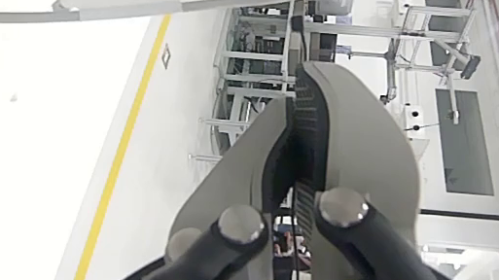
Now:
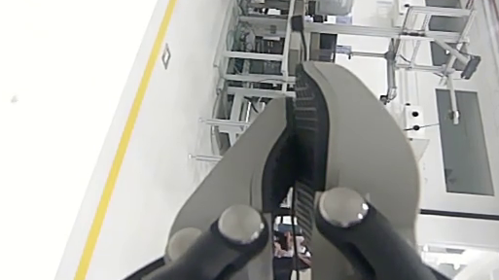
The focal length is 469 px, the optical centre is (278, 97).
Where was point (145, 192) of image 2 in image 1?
[145, 193]
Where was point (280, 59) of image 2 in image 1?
[280, 59]
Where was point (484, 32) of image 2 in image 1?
[484, 32]
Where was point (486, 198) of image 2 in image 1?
[486, 198]
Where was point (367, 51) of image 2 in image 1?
[367, 51]
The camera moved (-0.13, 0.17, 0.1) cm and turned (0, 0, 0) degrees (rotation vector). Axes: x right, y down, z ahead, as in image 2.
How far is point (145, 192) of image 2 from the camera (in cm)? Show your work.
Match in image 1: (145, 193)
Lens distortion: small
Corrected for the turn = (145, 193) rotated by (0, 0, 0) degrees = (145, 193)
Parallax in y = 193 - 192 = 1 px, too small to triangulate
Estimated depth ~ 271.0 cm
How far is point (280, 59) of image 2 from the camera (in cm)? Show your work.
Match in image 1: (280, 59)
Lens distortion: small
Corrected for the turn = (280, 59) rotated by (0, 0, 0) degrees = (280, 59)
Parallax in x = 280 - 280 = 0 px, too small to triangulate
Estimated depth ~ 417.5 cm
